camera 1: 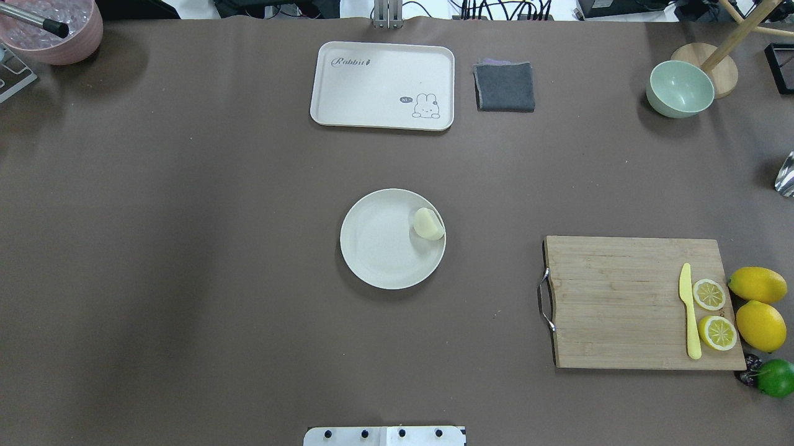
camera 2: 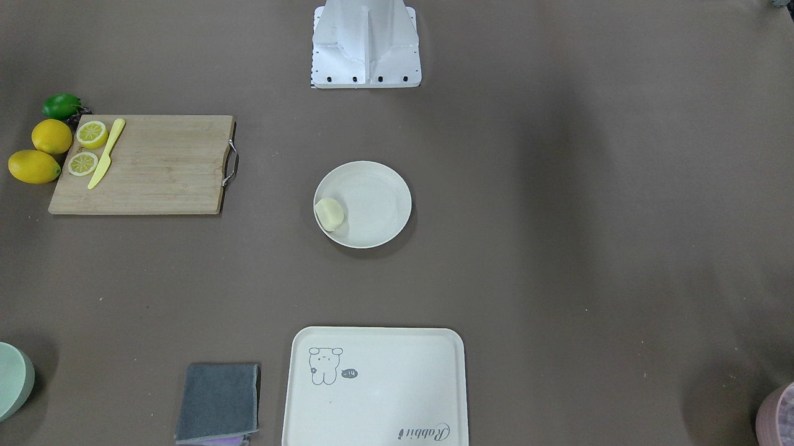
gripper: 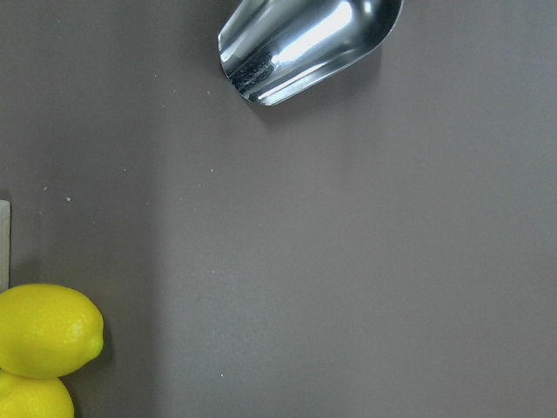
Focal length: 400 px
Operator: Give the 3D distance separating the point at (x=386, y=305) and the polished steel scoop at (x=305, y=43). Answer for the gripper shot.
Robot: about 23.3 cm
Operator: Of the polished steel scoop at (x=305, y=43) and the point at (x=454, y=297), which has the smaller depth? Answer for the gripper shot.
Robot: the polished steel scoop at (x=305, y=43)
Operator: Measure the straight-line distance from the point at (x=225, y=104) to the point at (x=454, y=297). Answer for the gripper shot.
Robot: about 26.6 cm
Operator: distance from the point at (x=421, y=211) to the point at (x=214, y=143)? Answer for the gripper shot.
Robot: about 18.9 cm
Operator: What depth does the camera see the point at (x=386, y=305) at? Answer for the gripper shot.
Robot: about 36.2 cm
